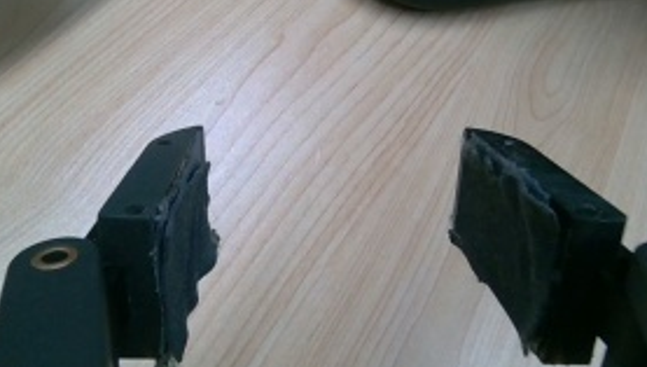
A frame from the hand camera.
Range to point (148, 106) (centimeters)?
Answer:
I'd say 20.5 centimeters.
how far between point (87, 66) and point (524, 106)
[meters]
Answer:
Roughly 0.218 meters.
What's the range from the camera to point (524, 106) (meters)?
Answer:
Close to 0.277 meters.
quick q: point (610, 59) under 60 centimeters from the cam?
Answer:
Yep
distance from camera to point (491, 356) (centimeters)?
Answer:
About 20.8 centimeters from the camera.
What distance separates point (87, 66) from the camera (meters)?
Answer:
Approximately 0.203 meters.
